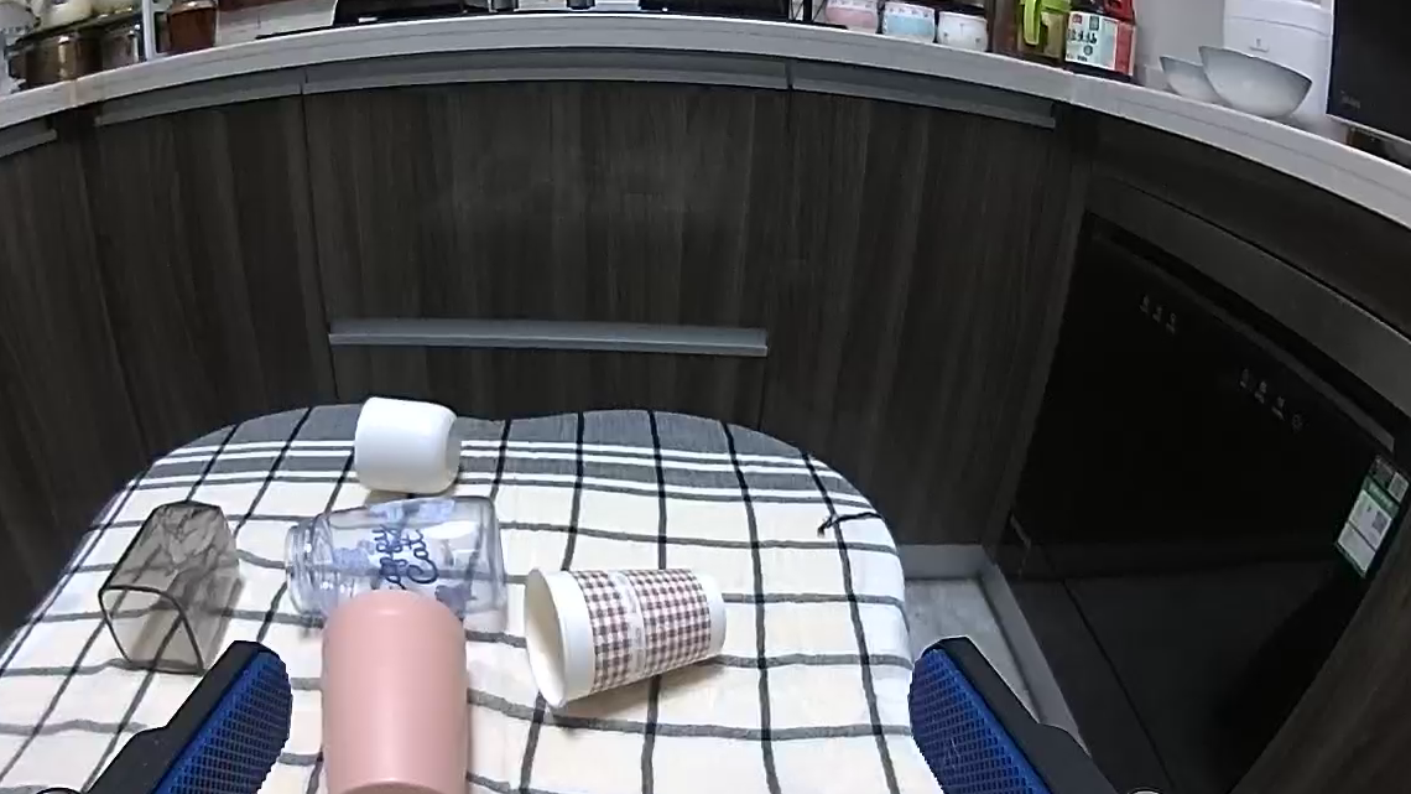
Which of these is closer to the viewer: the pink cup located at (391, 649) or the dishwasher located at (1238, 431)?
The pink cup.
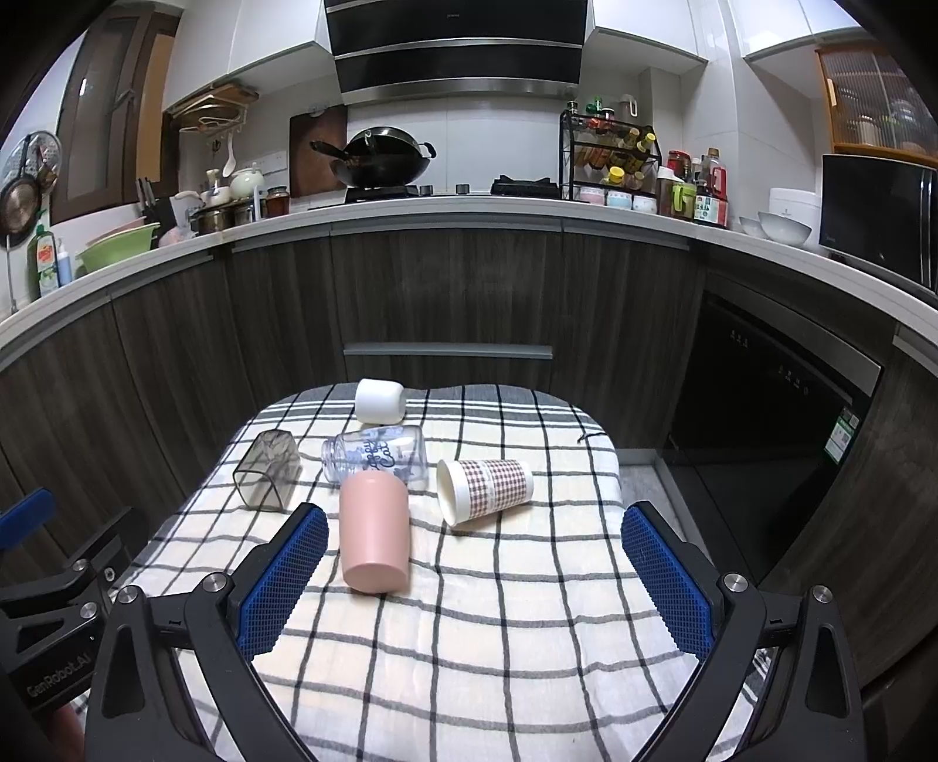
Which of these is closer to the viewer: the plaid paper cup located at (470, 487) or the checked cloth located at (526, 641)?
The checked cloth.
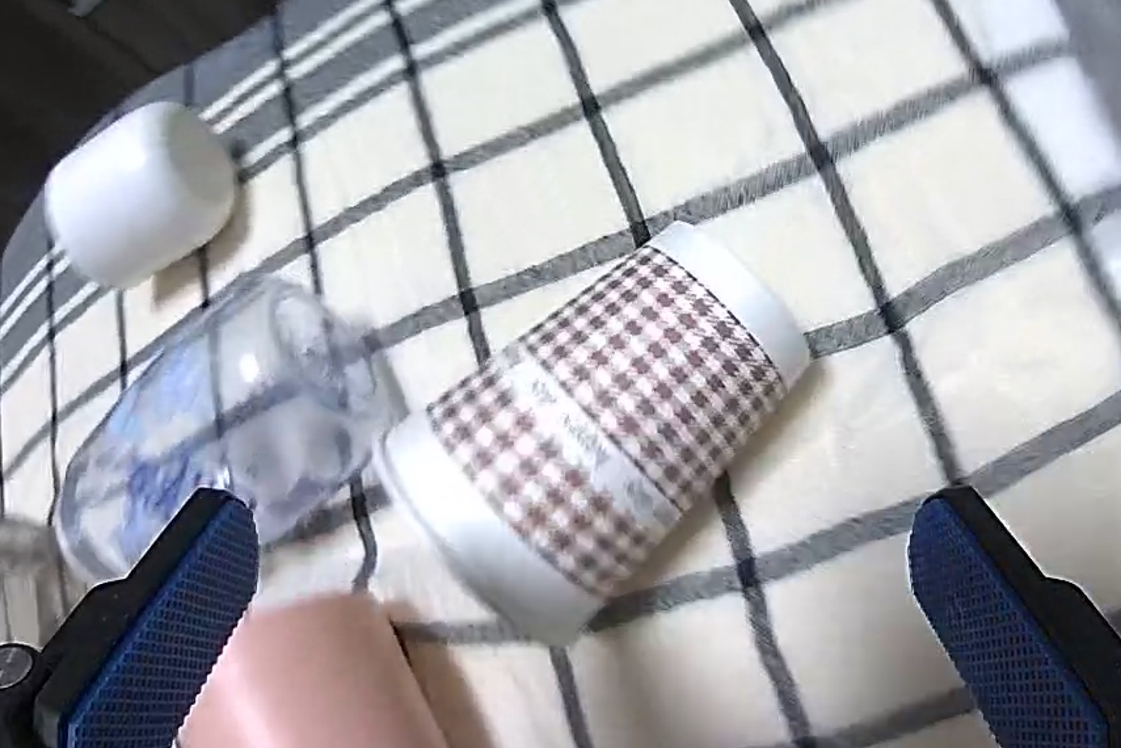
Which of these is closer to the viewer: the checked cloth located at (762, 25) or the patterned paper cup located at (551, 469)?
The patterned paper cup.
